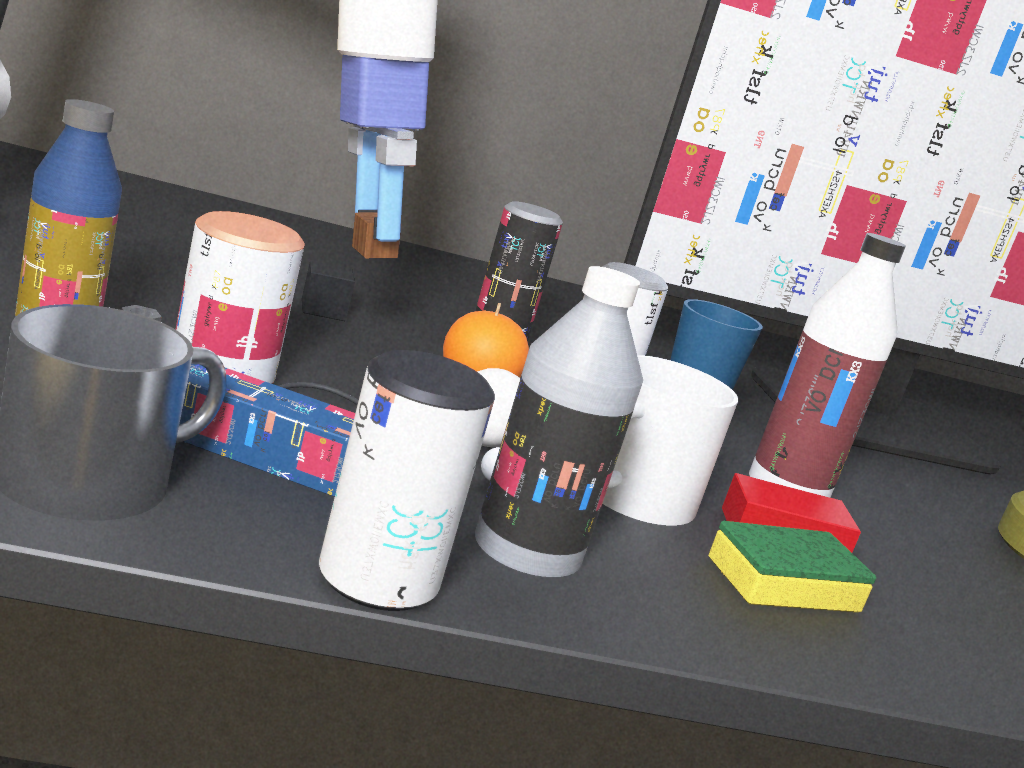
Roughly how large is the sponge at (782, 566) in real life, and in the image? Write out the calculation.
Physical span ≈ 10.3 cm
Edges: (711, 559), (875, 577)
Span in the image = √((875 − 711)² + (577 − 559)²) = 165 px
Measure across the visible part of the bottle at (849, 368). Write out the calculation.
Physical span ≈ 6.5 cm
Edges: (796, 348), (878, 379)
Span in the image = √((878 − 796)² + (379 − 348)²) = 88 px
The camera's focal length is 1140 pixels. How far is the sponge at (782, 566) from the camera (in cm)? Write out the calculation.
Depth = focal length × physical span / span in the image = 1140 × 10.3 / 165 = 71.2 cm
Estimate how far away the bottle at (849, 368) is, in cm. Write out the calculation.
Depth = focal length × physical span / span in the image = 1140 × 6.5 / 88 = 84.2 cm
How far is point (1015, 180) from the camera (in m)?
1.07
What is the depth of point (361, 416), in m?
0.56
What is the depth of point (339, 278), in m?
0.98
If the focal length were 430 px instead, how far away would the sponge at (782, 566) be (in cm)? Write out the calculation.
Depth = focal length × physical span / span in the image = 430 × 10.3 / 165 = 26.8 cm
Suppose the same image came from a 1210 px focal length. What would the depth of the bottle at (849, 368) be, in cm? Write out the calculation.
Depth = focal length × physical span / span in the image = 1210 × 6.5 / 88 = 89.4 cm
